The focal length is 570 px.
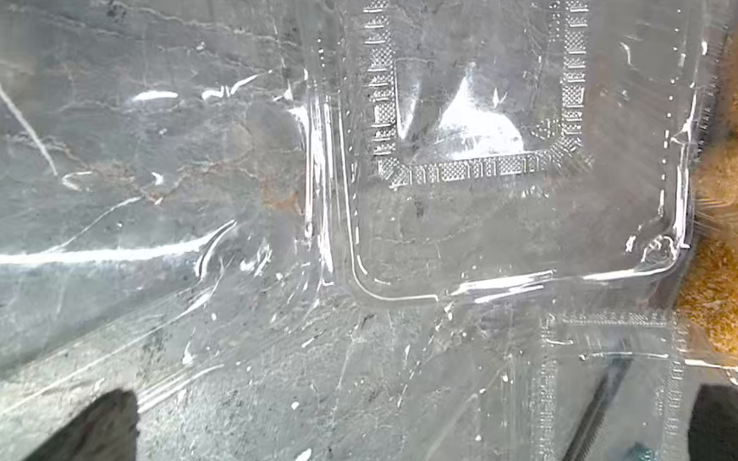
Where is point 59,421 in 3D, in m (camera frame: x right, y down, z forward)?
(-0.093, 0.052, 0.198)

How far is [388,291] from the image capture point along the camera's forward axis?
0.919ft

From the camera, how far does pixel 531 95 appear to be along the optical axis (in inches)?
12.17

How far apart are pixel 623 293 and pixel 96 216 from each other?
1.392 feet

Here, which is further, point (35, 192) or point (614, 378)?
point (614, 378)

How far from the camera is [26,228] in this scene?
0.559 ft

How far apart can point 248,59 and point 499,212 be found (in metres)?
0.180

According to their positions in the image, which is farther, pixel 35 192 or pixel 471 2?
pixel 471 2

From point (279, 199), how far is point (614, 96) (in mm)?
269

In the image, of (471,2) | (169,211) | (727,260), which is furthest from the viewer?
(727,260)

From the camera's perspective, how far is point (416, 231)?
28.1 centimetres

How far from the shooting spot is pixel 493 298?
0.346 m

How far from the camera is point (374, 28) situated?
0.731 feet

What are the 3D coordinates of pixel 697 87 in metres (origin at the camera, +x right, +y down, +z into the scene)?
(0.296, -0.119, 0.474)

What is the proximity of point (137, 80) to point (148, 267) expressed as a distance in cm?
5.8

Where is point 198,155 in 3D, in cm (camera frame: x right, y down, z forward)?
(-5.6, -2.5, 19.5)

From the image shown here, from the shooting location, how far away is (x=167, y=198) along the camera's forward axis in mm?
193

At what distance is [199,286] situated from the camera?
21.3cm

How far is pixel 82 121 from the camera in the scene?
0.555 ft

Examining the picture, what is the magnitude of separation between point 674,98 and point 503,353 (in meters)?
0.253

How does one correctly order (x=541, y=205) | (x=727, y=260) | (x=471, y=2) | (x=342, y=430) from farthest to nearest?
1. (x=727, y=260)
2. (x=541, y=205)
3. (x=342, y=430)
4. (x=471, y=2)

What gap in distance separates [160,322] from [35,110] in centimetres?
7.8
